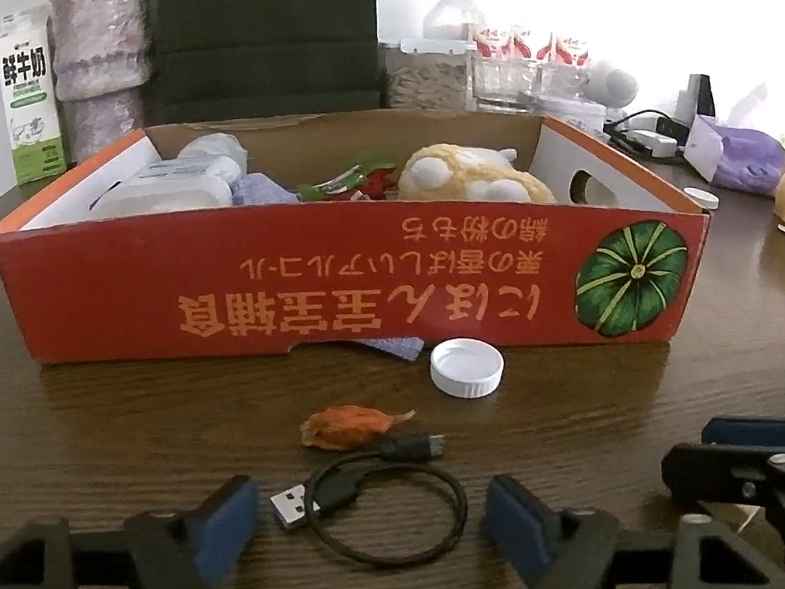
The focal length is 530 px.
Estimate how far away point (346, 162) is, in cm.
40.2
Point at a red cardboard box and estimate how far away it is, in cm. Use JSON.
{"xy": [348, 300], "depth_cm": 22.0}
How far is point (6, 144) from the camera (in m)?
0.618
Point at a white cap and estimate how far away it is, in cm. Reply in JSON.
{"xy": [467, 366], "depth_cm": 21.7}
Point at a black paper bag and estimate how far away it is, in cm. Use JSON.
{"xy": [268, 0], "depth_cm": 49.5}
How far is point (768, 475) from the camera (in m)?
0.123
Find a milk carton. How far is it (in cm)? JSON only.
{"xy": [30, 94], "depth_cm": 51.0}
